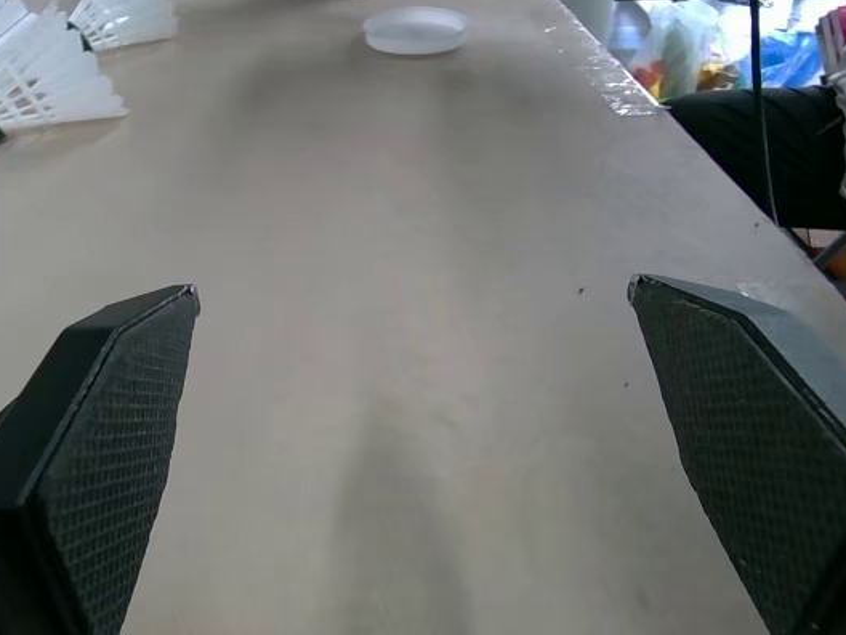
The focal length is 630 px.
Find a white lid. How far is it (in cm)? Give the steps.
Position in the image: (410, 29)
Opposite edges: (364, 30), (467, 30)
Apparent size = 467 − 364 = 103 px
Physical size ≈ 6.8 cm
Depth = focal length × physical size / apparent size = 630 × 6.8 / 103 = 41.6 cm
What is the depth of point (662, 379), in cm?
9.4
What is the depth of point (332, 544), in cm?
13.7
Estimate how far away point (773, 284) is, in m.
0.200
